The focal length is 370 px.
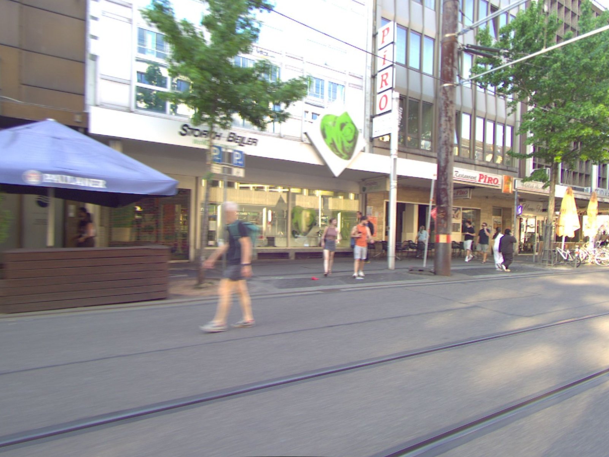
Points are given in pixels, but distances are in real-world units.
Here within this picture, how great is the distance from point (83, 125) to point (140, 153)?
2.86 meters

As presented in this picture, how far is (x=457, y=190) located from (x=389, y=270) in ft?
27.0

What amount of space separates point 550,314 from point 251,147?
8.02 metres

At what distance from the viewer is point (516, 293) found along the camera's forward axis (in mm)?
9087

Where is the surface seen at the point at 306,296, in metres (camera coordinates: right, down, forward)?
(0.03, 1.34, 7.67)

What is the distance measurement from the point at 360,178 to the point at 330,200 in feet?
5.89

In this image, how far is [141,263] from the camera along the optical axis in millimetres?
6785

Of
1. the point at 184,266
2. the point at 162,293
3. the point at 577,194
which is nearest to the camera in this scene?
the point at 162,293

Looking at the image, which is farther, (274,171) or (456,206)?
(456,206)

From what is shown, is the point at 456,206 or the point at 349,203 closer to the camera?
the point at 349,203

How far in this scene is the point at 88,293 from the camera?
6341 millimetres

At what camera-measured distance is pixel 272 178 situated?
566 inches

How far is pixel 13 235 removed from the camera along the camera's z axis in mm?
10171

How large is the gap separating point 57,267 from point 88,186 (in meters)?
1.43

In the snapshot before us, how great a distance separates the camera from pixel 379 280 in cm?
1014

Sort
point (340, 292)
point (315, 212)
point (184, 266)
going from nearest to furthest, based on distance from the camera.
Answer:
point (340, 292) < point (184, 266) < point (315, 212)

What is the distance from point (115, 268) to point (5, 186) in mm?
4714

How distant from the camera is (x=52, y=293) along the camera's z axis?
19.6ft

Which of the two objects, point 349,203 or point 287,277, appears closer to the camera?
point 287,277

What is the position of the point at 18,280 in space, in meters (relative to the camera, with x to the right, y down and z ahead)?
(-4.57, 0.80, 5.80)

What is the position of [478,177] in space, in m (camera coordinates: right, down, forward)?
(7.53, -2.12, 16.64)

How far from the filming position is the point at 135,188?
6991 mm

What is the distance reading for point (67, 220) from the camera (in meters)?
10.6
